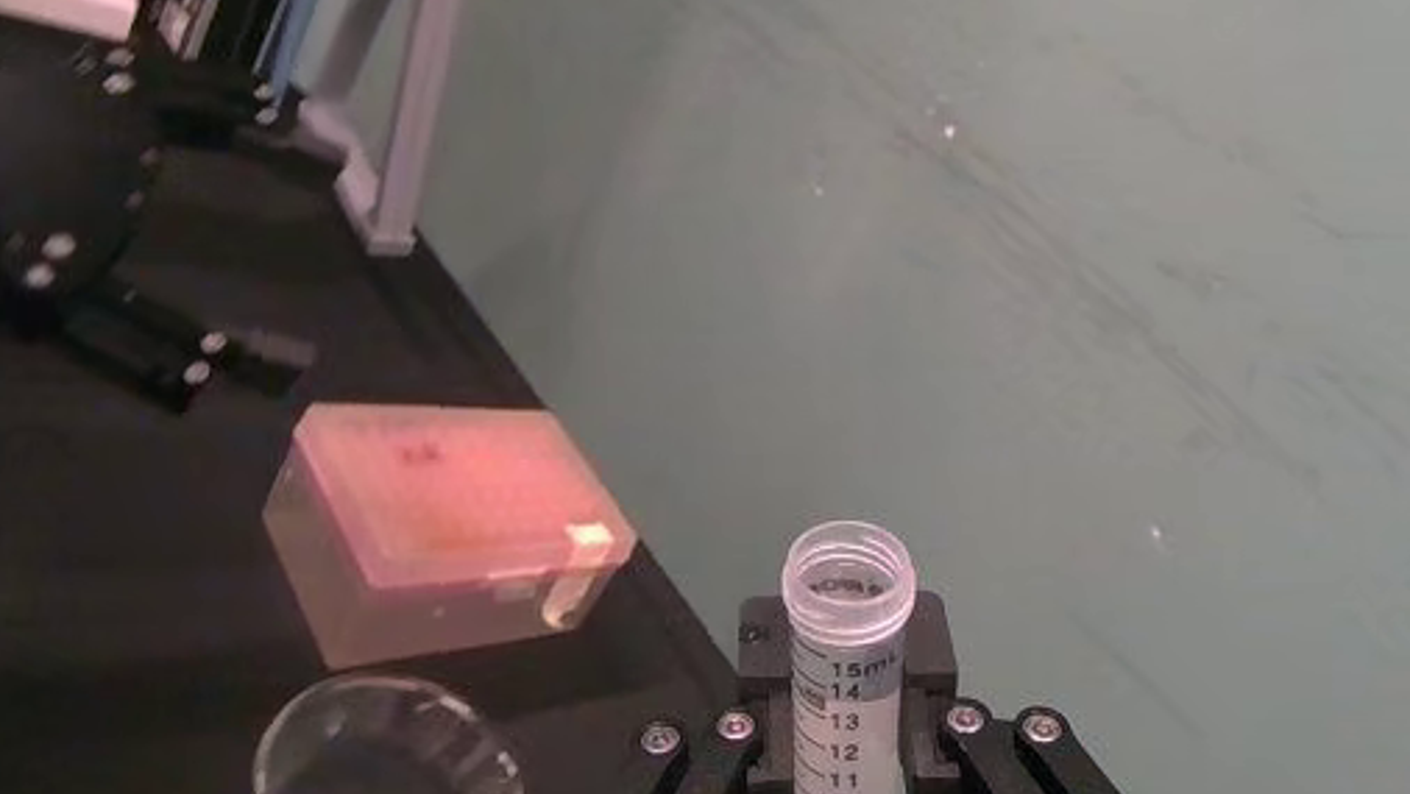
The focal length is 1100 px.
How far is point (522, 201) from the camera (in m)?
1.183
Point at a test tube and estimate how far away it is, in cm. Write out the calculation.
Position in the image: (848, 569)
Edges: (794, 688), (900, 683)
Size in pixels = √((900 − 794)² + (688 − 683)²) = 106 px
Real size ≈ 1.4 cm
Depth = focal length × real size ÷ size in pixels = 1100 × 1.4 ÷ 106 = 14.5 cm
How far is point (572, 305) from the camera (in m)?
1.117
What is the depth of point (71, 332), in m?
0.268
